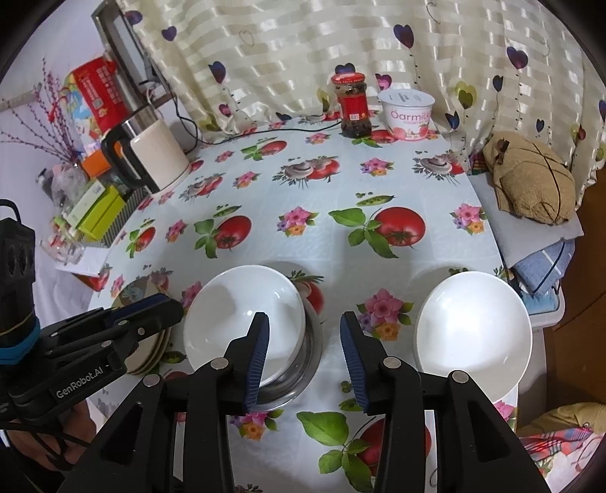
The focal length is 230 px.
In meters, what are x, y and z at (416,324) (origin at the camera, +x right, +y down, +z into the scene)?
(0.085, 0.049, 0.153)

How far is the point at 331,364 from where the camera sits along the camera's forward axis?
207mm

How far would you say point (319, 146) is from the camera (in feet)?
1.431

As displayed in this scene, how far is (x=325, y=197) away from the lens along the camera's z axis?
0.341m

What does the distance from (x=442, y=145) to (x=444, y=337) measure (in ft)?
1.198

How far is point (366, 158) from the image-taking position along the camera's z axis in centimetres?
37.5

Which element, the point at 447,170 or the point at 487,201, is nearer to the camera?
the point at 447,170

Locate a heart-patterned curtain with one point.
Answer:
(303, 46)

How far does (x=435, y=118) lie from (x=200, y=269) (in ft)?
1.938

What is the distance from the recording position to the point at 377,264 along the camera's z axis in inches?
10.06

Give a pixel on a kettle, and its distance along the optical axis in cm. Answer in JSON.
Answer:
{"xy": [152, 159], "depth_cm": 44.4}

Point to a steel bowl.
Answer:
(303, 364)

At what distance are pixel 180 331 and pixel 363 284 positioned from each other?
0.794 feet

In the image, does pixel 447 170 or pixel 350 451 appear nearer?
pixel 350 451

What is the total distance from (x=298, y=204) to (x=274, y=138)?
0.277m

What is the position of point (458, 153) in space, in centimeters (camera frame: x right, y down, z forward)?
(41.2, -27.6, 46.9)

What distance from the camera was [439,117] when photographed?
40.1 centimetres

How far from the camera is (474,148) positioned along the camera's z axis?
0.459 m

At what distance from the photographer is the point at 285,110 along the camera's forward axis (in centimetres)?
52.5

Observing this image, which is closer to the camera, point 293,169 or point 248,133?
point 293,169

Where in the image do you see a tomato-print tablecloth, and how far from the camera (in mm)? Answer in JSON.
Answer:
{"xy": [322, 201], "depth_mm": 337}
